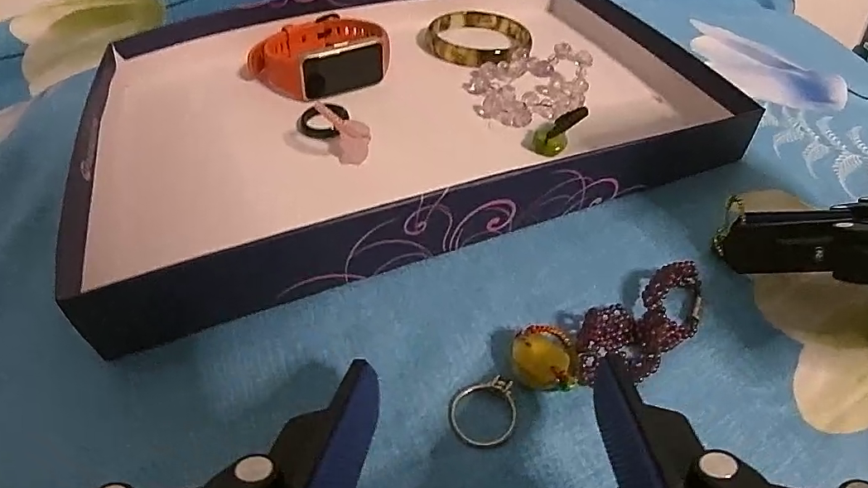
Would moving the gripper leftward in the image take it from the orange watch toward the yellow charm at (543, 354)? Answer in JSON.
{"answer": "no"}

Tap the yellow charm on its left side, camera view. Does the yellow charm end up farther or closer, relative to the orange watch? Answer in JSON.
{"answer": "farther"}

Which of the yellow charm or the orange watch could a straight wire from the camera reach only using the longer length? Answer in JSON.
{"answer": "the orange watch"}

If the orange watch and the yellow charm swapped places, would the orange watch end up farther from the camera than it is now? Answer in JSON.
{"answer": "no"}

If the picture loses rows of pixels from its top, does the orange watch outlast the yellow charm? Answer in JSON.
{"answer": "no"}

